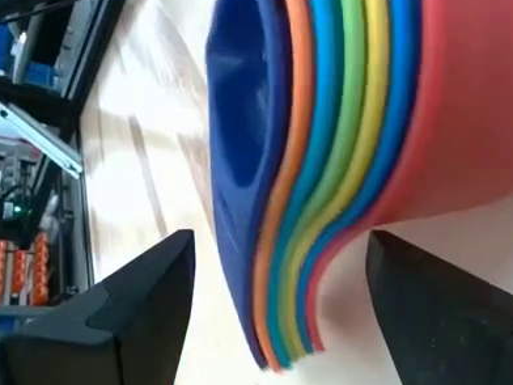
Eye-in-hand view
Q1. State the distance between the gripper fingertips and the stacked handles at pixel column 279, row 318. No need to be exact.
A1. 2 centimeters

